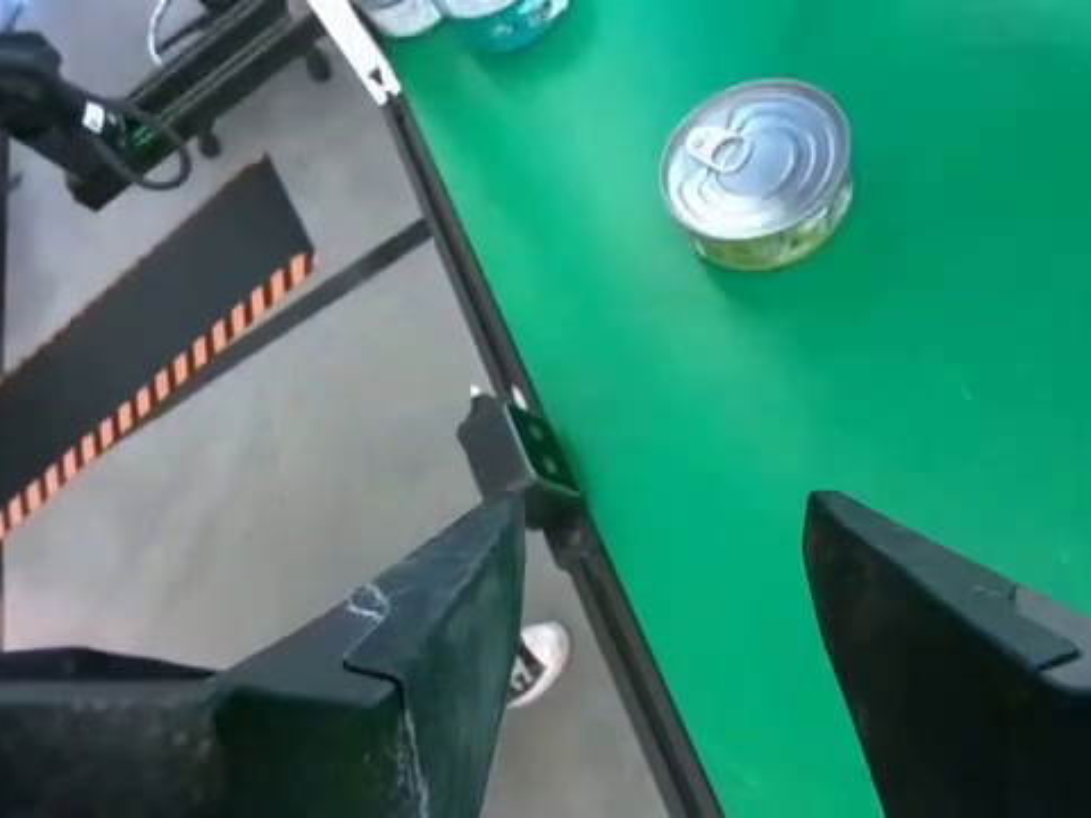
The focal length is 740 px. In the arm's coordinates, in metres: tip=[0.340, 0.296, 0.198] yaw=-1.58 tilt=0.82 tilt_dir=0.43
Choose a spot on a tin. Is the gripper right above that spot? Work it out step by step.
Tin: pixel (755, 160)
Where the gripper would land: (867, 631)
Offset right in the image ~ -0.021 m
Offset up in the image ~ 0.204 m
Image right, in the arm's axes = (cos(yaw), sin(yaw)) = (cos(-1.58), sin(-1.58)) = (-0.009, -1.000)
Image up, in the arm's axes = (-sin(yaw), cos(yaw)) = (1.000, -0.009)
Move = offset right * image right + offset up * image up = -0.021 * (-0.009, -1.000) + 0.204 * (1.000, -0.009) = (0.204, 0.019) m
Target = tip + move = (0.340, 0.296) + (0.204, 0.019) = (0.544, 0.315) m
Distance to move = sqrt(0.204**2 + 0.019**2) = 0.205 m
Lined up (within 0.02 m)? 0.205 >= 0.02, so no
